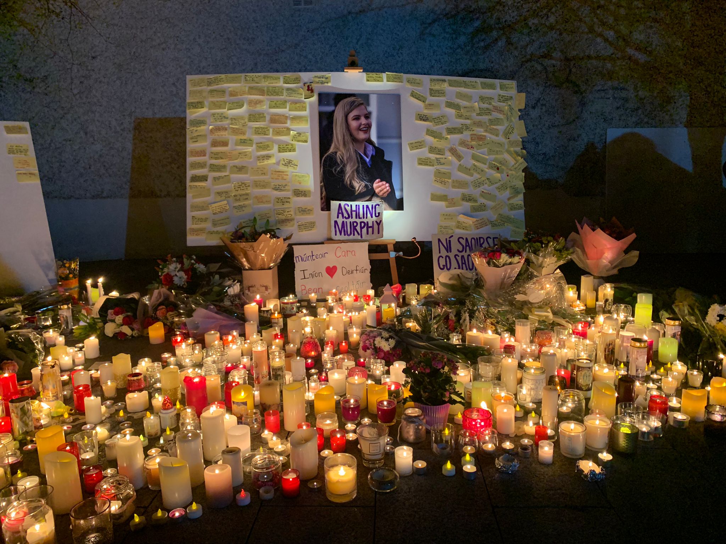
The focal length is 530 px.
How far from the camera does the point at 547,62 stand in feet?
21.8

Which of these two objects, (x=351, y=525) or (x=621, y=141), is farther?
(x=621, y=141)

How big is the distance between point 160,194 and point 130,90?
51.8 inches

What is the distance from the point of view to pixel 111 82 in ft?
21.6

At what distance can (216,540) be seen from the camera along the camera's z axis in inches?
73.8

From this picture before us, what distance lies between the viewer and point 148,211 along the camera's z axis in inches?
272

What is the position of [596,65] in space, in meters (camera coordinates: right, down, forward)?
(2.95, -2.61, 6.66)

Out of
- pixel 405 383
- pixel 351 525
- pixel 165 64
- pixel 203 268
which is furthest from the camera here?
pixel 165 64

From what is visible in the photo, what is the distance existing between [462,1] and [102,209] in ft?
17.3

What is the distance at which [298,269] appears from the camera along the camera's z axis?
4797 mm

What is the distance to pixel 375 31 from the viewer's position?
6516 millimetres

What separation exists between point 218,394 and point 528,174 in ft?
17.8

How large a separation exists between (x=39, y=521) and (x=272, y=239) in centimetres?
309

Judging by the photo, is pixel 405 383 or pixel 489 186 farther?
pixel 489 186

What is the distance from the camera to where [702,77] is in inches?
261

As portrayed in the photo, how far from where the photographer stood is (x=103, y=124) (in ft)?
21.9

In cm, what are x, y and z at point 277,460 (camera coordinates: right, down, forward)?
(-36, 78, 219)

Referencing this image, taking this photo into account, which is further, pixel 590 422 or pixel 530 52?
pixel 530 52

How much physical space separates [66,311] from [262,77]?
270 cm

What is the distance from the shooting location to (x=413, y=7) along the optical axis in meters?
6.48

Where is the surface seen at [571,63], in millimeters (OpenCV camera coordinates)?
(2623, -2628, 6656)

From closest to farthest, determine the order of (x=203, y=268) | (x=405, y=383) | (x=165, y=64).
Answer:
(x=405, y=383), (x=203, y=268), (x=165, y=64)

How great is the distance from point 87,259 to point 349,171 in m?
4.10
